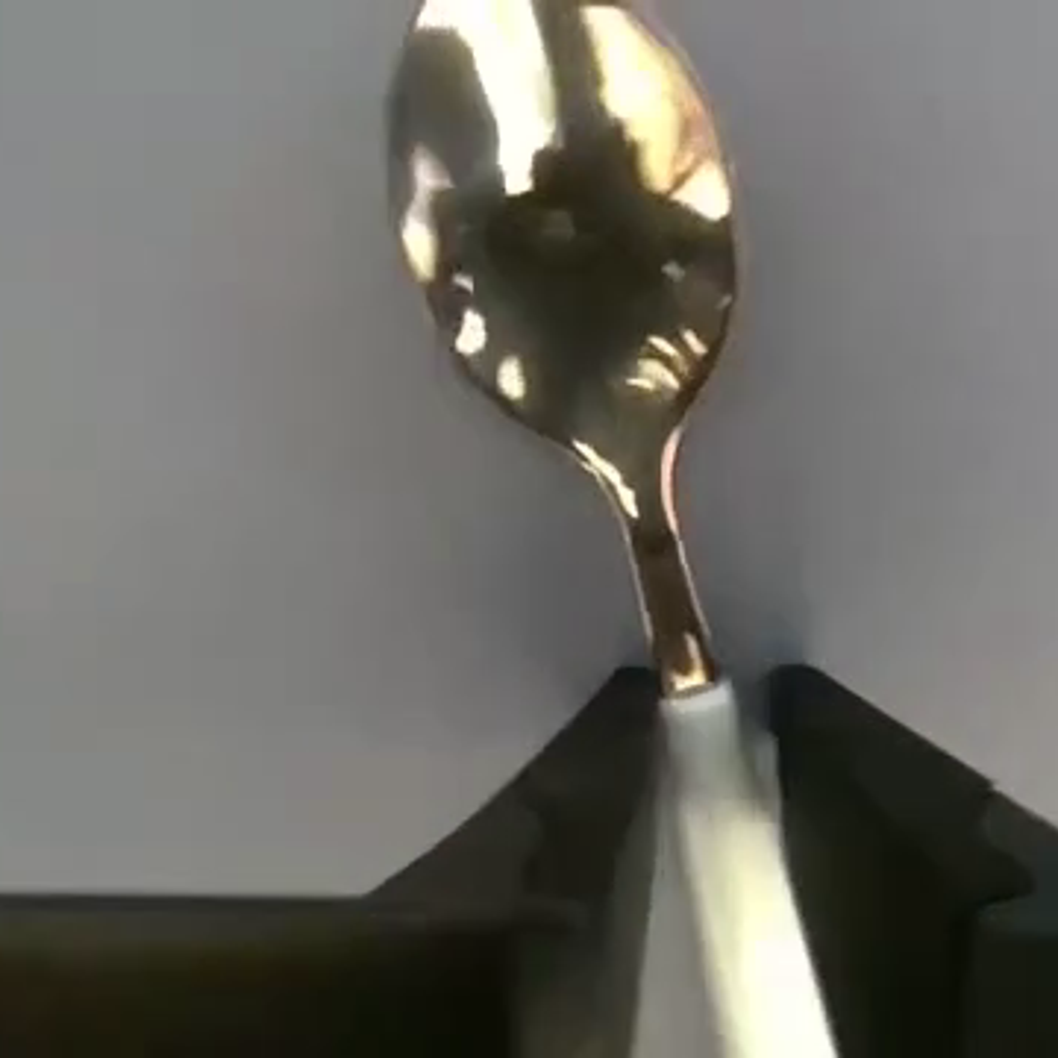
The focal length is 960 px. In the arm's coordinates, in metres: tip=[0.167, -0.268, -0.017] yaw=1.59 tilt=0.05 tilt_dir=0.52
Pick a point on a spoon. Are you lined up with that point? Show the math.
Spoon: pixel (559, 163)
Going straight down, the gripper lands at: (710, 704)
Gap right in the picture ≈ -0.015 m
Gap up in the picture ≈ 0.058 m
Picture right, in the arm's axes = (cos(yaw), sin(yaw)) = (cos(1.59), sin(1.59)) = (-0.019, 1.000)
Picture up, in the arm's axes = (-sin(yaw), cos(yaw)) = (-1.000, -0.019)
Move = gap right * picture right + gap up * picture up = -0.015 * (-0.019, 1.000) + 0.058 * (-1.000, -0.019) = (-0.058, -0.016) m
Goal = tip + move = (0.167, -0.268) + (-0.058, -0.016) = (0.109, -0.284) m
Length of the move = sqrt((-0.058)^2 + (-0.016)^2) = 0.060 m
Lined up (within 0.02 m)? 0.060 >= 0.02, so no
